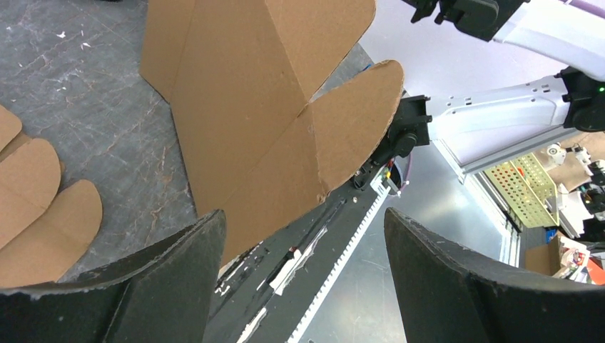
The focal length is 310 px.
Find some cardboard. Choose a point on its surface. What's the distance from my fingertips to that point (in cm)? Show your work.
Where the fingertips would meet: at (303, 211), depth ≈ 14.9 cm
Cardboard: at (49, 246), depth ≈ 29.0 cm
Forward = object depth - fingertip depth = 29.0 - 14.9 = 14.1 cm
Right of the fingertips ≈ -24.3 cm
Down from the fingertips ≈ 5.2 cm
Straight-line distance = √(forward² + right² + down²) = √(14.1² + (-24.3)² + 5.2²) = 28.6 cm
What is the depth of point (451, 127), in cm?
51.7
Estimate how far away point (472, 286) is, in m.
0.067
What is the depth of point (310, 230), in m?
0.484
